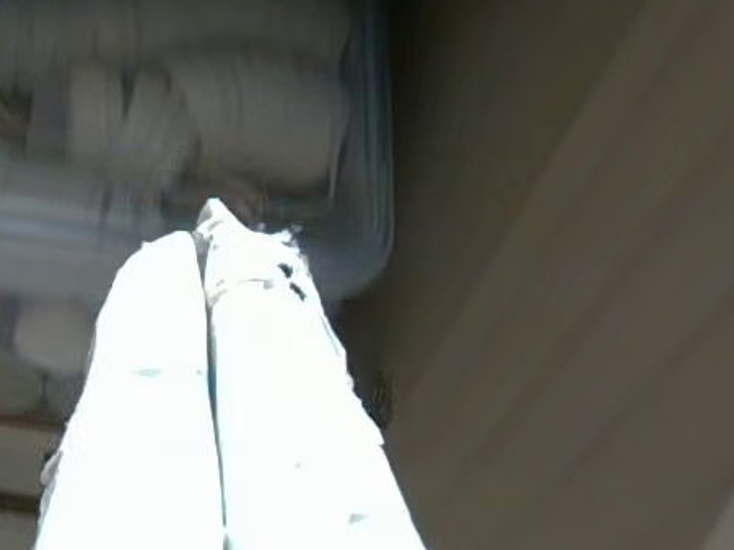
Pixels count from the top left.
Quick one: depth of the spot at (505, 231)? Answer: 525 mm.
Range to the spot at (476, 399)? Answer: 534 mm.
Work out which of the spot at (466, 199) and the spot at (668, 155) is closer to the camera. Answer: The spot at (668, 155).
